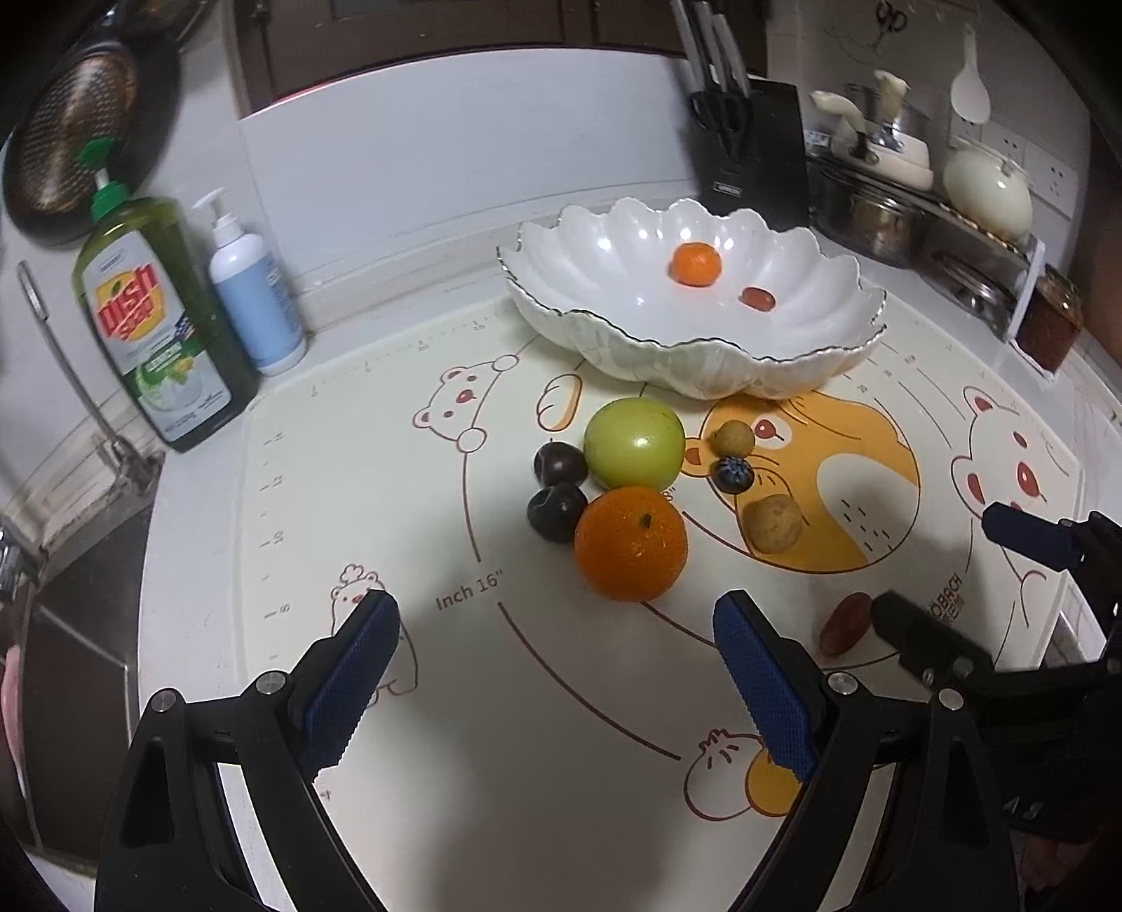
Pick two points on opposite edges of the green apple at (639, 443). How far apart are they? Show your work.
True size ~ 4.7 cm
Opposite edges: (583, 441), (685, 445)
Size in the image = sqrt((685 - 583)**2 + (445 - 441)**2) = 102 px
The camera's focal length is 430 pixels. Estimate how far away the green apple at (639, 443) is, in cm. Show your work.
Distance = focal length * true size / size in the image = 430 * 4.7 / 102 = 19.8 cm
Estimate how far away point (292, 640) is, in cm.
17.6
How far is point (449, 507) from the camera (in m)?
0.22
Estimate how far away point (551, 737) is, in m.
0.15
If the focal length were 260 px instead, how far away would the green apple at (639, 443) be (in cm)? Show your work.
Distance = focal length * true size / size in the image = 260 * 4.7 / 102 = 12.0 cm
